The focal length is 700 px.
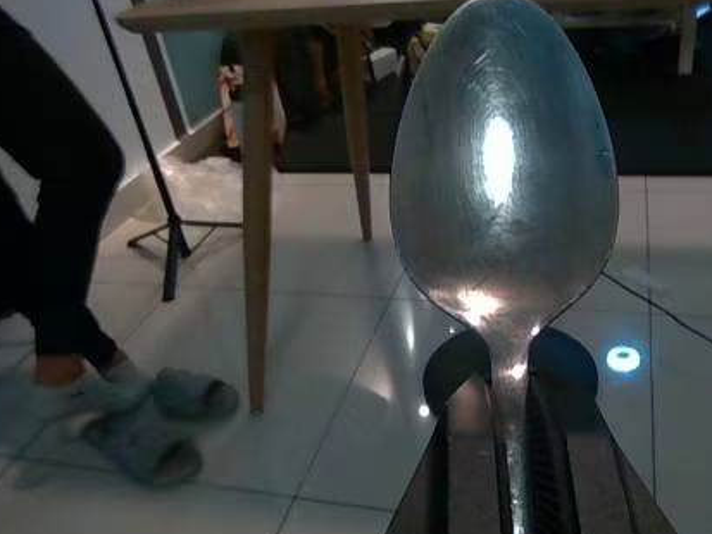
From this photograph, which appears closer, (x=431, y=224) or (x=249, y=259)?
(x=431, y=224)

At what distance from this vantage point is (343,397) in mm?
1287

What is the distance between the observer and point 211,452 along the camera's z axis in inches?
48.13

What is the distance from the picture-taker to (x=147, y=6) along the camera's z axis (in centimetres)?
99.3

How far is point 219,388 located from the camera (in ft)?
4.362

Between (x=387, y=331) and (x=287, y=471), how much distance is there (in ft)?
1.282

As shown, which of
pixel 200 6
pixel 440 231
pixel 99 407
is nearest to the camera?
pixel 440 231

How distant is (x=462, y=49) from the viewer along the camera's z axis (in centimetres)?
12.8

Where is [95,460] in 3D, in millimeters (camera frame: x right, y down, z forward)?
(-453, 341, 1267)

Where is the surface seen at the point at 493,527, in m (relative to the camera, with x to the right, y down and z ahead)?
(0.014, 0.027, 0.070)

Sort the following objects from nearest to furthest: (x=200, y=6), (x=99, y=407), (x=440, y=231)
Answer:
(x=440, y=231) → (x=200, y=6) → (x=99, y=407)

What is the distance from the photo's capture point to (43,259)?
1169 millimetres

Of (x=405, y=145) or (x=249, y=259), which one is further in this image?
(x=249, y=259)

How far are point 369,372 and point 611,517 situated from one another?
4.185 feet

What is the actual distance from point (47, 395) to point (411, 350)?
63.6 centimetres

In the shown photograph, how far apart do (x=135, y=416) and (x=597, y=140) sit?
1269 mm

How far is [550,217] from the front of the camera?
0.388 feet

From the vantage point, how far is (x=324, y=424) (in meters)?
1.231

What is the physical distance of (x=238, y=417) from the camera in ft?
4.230

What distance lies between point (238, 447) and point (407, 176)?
45.60 inches

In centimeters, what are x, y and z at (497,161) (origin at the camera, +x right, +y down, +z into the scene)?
(2.4, -1.8, 12.1)

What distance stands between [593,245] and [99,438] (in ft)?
4.231
